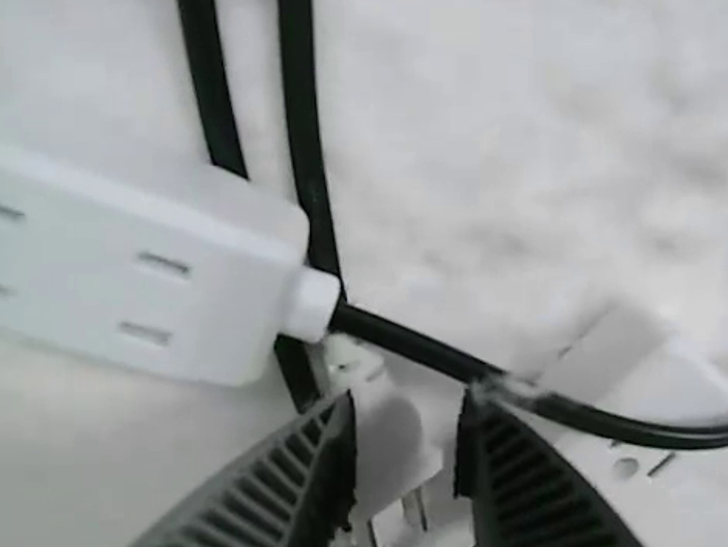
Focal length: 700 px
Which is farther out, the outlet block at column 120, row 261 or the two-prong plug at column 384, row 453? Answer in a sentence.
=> The two-prong plug is more distant.
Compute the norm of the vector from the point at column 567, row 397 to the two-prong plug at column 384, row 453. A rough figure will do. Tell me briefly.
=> Around 39 mm, point to point.
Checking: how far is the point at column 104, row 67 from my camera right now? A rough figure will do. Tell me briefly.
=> Depth: 125 mm.
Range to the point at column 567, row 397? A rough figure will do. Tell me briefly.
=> About 140 mm.
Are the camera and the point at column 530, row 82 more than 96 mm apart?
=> Yes
